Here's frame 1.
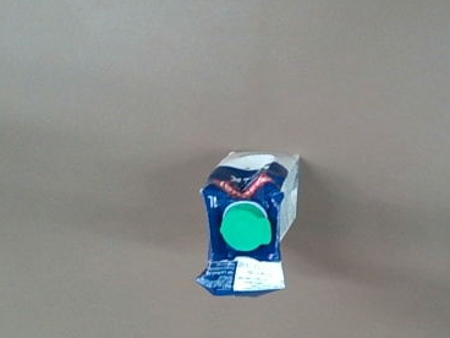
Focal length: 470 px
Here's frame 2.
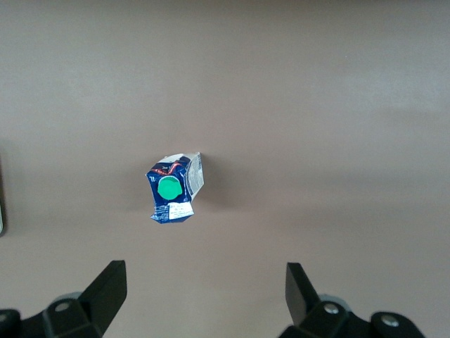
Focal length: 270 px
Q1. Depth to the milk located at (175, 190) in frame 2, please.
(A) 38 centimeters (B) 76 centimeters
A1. A

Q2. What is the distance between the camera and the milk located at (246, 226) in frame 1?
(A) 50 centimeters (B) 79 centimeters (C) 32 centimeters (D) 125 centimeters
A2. C

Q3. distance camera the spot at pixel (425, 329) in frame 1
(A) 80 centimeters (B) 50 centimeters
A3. B

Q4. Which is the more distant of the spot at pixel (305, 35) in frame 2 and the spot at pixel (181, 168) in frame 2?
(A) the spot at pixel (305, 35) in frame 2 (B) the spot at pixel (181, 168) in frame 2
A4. A

